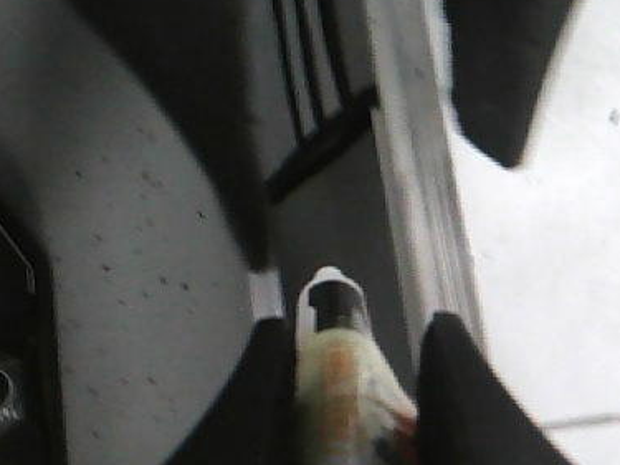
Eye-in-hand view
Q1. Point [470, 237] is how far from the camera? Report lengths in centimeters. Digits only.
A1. 25.9

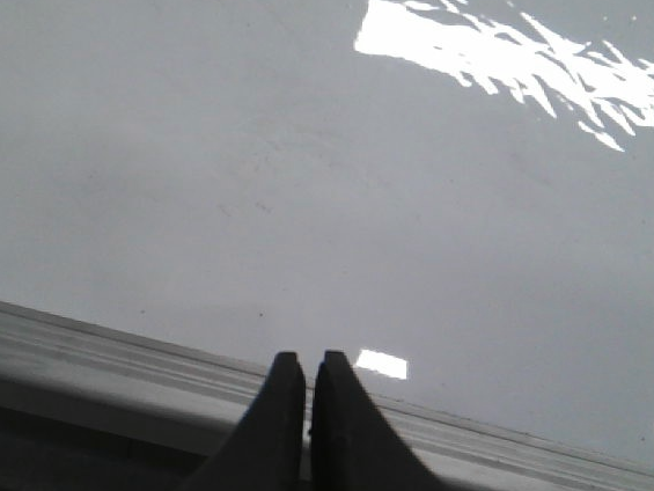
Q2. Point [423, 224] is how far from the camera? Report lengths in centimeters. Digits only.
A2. 18.9

